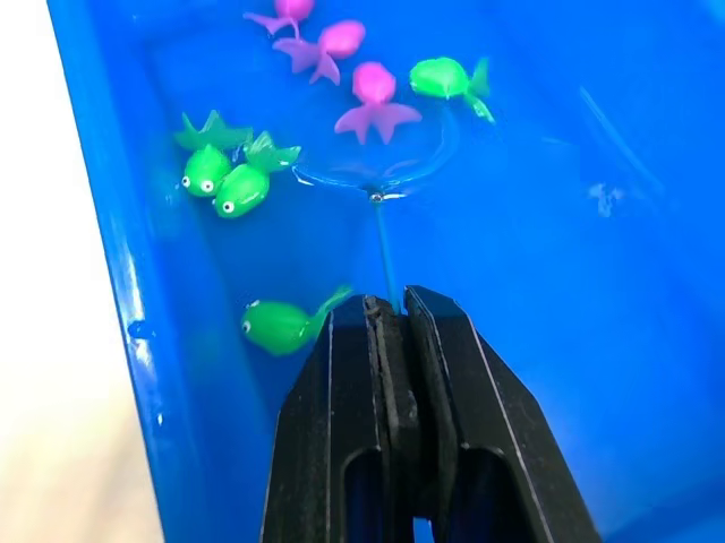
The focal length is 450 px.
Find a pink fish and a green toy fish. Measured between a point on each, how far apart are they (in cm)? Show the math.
Pink fish: at (374, 84), depth ≈ 17.7 cm
Green toy fish: at (242, 191), depth ≈ 16.4 cm
Gap in the image plane ≈ 6.7 cm
Depth gap = 17.7 - 16.4 = 1.3 cm
Total distance = √(gap in the image plane² + depth gap²) = √(6.7² + 1.3²) = 6.8 cm
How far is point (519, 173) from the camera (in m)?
0.184
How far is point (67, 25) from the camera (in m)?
0.127
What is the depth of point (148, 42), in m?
0.197
